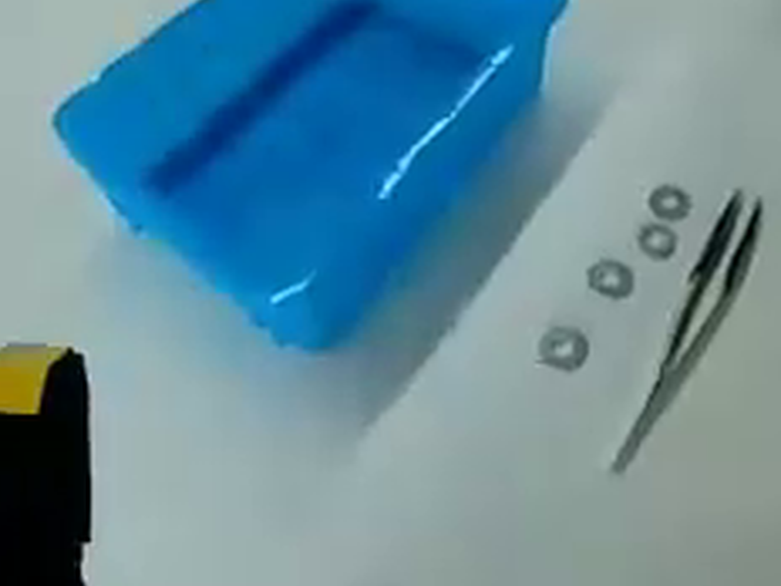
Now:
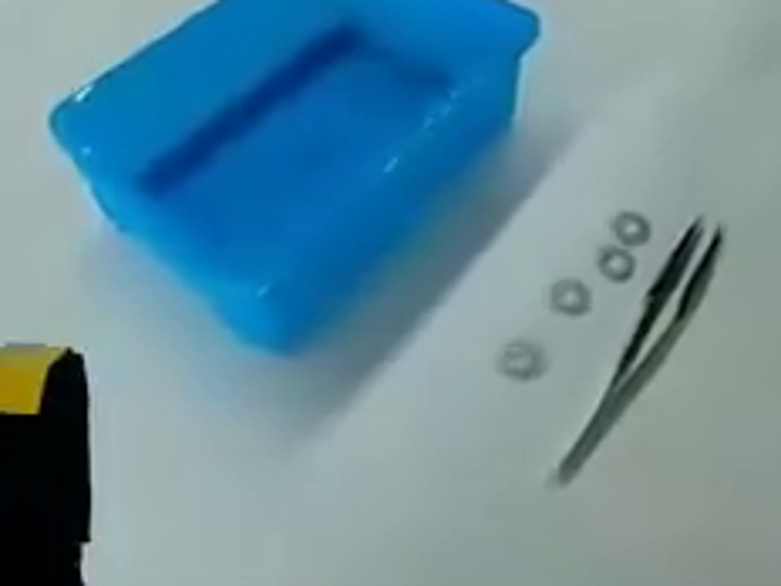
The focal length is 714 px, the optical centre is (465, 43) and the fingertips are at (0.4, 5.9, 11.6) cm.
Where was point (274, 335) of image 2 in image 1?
[303, 332]
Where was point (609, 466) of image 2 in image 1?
[658, 454]
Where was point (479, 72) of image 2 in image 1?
[505, 43]
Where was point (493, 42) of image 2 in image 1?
[519, 11]
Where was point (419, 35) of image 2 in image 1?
[439, 5]
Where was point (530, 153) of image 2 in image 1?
[559, 126]
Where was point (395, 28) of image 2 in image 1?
out of view
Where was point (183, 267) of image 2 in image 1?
[203, 266]
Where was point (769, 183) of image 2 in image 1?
out of view
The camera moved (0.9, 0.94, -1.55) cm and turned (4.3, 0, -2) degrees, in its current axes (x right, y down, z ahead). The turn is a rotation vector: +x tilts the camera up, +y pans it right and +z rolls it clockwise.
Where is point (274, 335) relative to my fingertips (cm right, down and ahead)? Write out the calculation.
In image 1: (303, 332)
Lens distortion: significant, but it mostly cancels in the depth
Without the rotation = (303, 332) rotated by (-4.3, 0, 2) degrees = (286, 390)
Parallax in y = 390 − 335 = 55 px
Pixels from centre = 390 − 43 = 347 px
Depth = (focal length × move down − pixels from centre × move ahead) ÷ parallax = (714 × 0.94 − 347 × (-1.55)) ÷ 55 = (671.16 − (-537.85)) ÷ 55 = 1209.01 ÷ 55 = 22.0 cm
Right of the camera ≈ -6.5 cm
Down from the camera ≈ 9.8 cm
From the fingertips = (right, down, depth) − fingertips = (-6.5, 9.8, 22.0) − (0.4, 5.9, 11.6) = (-6.9, 3.9, 10.4) cm
If I closed now, would that point be between the fingertips? no
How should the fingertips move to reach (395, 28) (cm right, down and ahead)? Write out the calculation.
In image 1: out of view, so can't triangulate
Depth by eye ≈ 34.0 cm
Right of the camera = (x − centre x) × depth ÷ focal length = (395 − 465) × 34.0 ÷ 714 = -3.3 cm
Down from the camera = (y − centre y) × depth ÷ focal length = (28 − 43) × 34.0 ÷ 714 = -0.7 cm
From the fingertips = (right, down, depth) − fingertips = (-3.3, -0.7, 34.0) − (0.4, 5.9, 11.6) = (-3.7, -6.6, 22.4) cm
If I closed now, would that point be between the fingertips? no
